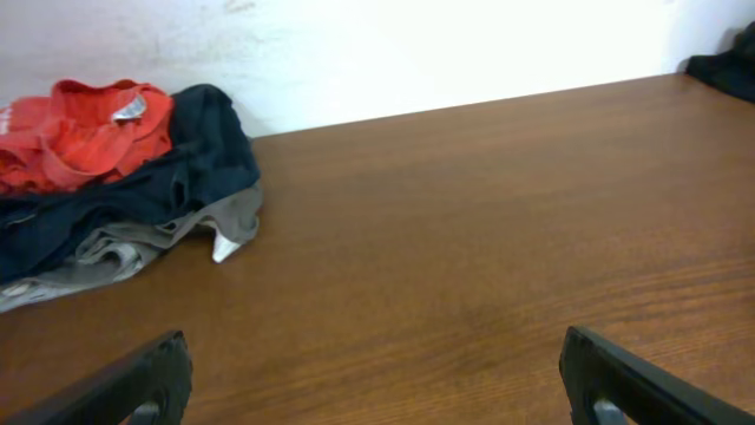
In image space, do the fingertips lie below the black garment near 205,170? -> Yes
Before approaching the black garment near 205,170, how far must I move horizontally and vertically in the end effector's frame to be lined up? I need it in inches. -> Left: 6.2 inches; down: 1.8 inches
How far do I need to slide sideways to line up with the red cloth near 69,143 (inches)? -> Left: 10.9 inches
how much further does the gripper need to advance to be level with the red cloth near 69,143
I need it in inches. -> 10.3 inches
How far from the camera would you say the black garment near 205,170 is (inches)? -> 13.8 inches
